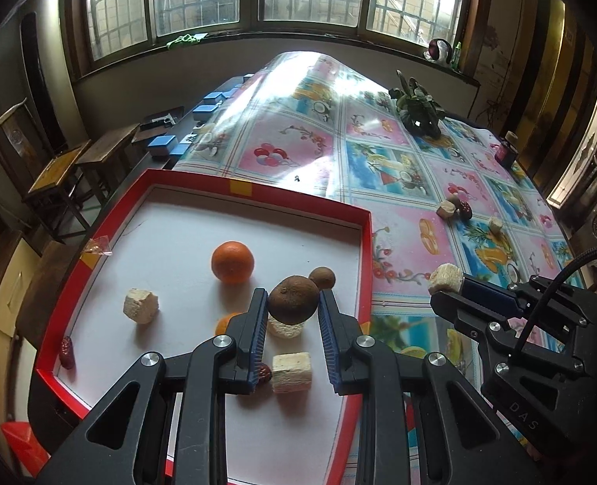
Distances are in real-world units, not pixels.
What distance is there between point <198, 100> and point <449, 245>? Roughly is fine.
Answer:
I'd say 1.45 metres.
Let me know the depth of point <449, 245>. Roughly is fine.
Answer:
The depth is 0.25 metres.
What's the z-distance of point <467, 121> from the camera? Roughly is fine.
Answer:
About 0.57 metres.
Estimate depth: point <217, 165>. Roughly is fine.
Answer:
I'd say 0.28 metres.
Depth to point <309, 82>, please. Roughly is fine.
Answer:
Point <309, 82> sits about 0.40 metres away.
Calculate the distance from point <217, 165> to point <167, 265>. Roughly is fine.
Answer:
Best guess: 0.15 metres.
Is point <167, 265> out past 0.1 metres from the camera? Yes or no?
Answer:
yes
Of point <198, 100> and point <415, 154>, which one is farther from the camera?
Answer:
Point <198, 100>, it's more distant.
